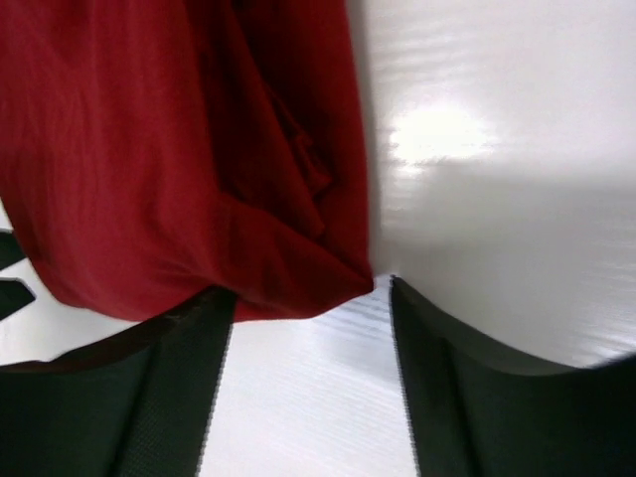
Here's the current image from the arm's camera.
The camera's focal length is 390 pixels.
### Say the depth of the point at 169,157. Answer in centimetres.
12.8 centimetres.

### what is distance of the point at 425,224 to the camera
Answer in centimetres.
13.9 centimetres.

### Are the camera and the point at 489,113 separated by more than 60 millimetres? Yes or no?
Yes.

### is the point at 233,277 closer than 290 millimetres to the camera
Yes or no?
Yes.

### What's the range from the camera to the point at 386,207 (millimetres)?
144 millimetres.

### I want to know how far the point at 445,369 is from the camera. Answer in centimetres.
8.1 centimetres.

